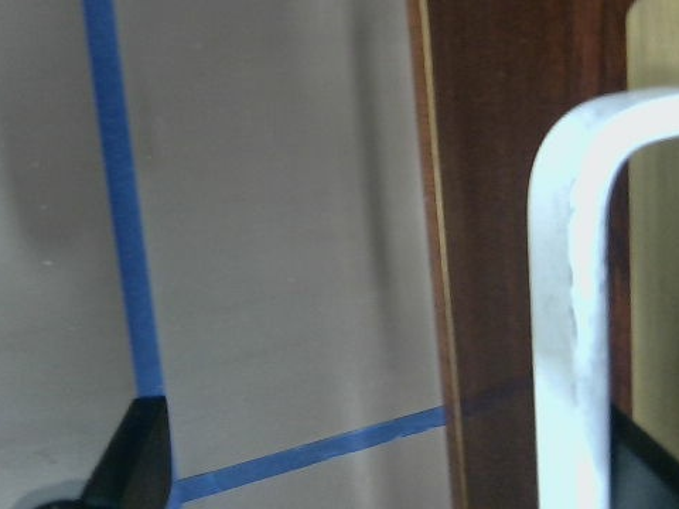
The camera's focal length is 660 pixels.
Gripper-to-handle at pixel (570, 296) alignment offset, please.
1) 3.6 cm right / 3.8 cm up
2) 3.6 cm right / 3.8 cm down
3) 3.6 cm left / 3.8 cm down
4) 3.6 cm left / 3.8 cm up
1)
